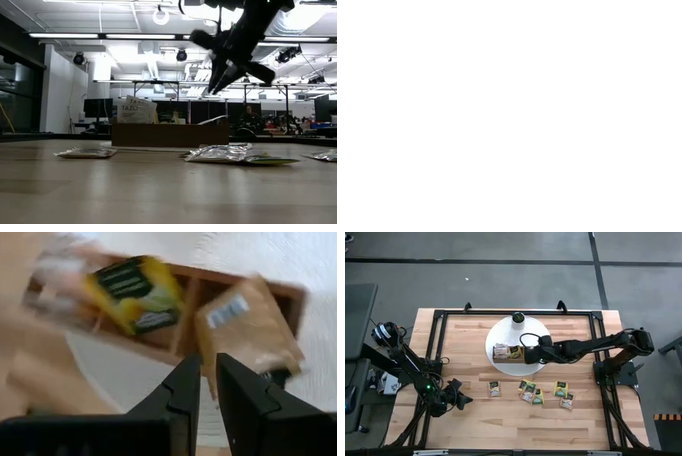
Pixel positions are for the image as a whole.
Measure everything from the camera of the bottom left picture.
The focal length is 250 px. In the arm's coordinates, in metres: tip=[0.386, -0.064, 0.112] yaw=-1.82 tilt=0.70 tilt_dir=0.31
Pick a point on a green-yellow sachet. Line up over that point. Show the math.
Green-yellow sachet: at (134, 293)
Spot straight below the gripper: (254, 368)
Offset right in the image ~ -0.081 m
Offset up in the image ~ 0.058 m
Image right, in the arm's axes = (cos(yaw), sin(yaw)) = (cos(-1.82), sin(-1.82)) = (-0.247, -0.969)
Image up, in the arm's axes = (-sin(yaw), cos(yaw)) = (0.969, -0.247)
Move = offset right * image right + offset up * image up = -0.081 * (-0.247, -0.969) + 0.058 * (0.969, -0.247) = (0.076, 0.064) m
New position = tip + move = (0.386, -0.064) + (0.076, 0.064) = (0.462, 0.000) m
Distance to move = sqrt(0.076**2 + 0.064**2) = 0.099 m
Lined up before the move (within 0.02 m)? 0.099 >= 0.02, so no
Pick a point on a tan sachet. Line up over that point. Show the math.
Tan sachet: at (248, 327)
Spot straight below the gripper: (254, 368)
Offset right in the image ~ 0.007 m (as if seen from straight overhead; perspective puts the point's pixel left of the landing spot)
Offset up in the image ~ 0.024 m
Image right, in the arm's axes = (cos(yaw), sin(yaw)) = (cos(-1.82), sin(-1.82)) = (-0.247, -0.969)
Image up, in the arm's axes = (-sin(yaw), cos(yaw)) = (0.969, -0.247)
Move = offset right * image right + offset up * image up = 0.007 * (-0.247, -0.969) + 0.024 * (0.969, -0.247) = (0.022, -0.013) m
New position = tip + move = (0.386, -0.064) + (0.022, -0.013) = (0.408, -0.077) m
Distance to move = sqrt(0.022**2 + (-0.013)**2) = 0.026 m
Lined up before the move (within 0.02 m)? 0.026 >= 0.02, so no
